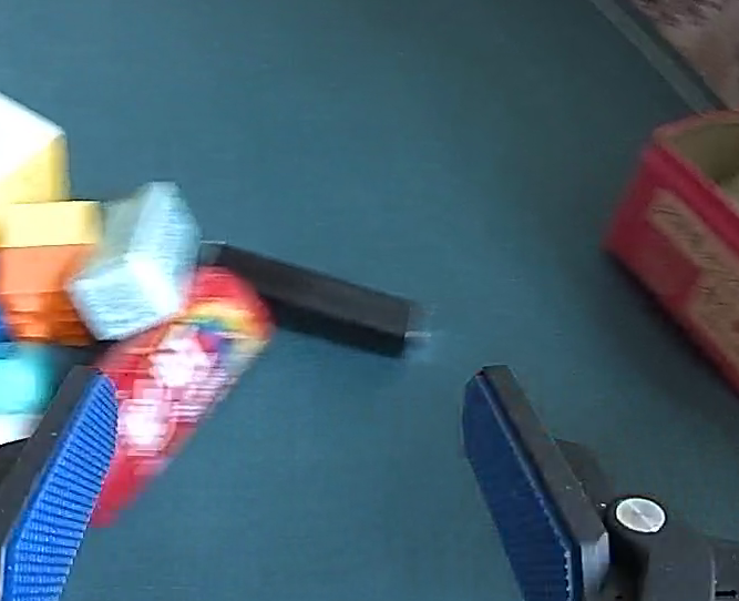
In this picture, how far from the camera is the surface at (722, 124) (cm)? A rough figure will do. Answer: 32 cm.
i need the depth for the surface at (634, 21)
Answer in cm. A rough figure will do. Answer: 49 cm.
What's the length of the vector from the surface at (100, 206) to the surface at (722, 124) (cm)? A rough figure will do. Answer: 31 cm.
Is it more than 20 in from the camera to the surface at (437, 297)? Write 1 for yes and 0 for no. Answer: 0
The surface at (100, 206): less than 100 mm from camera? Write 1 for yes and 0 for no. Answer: 0
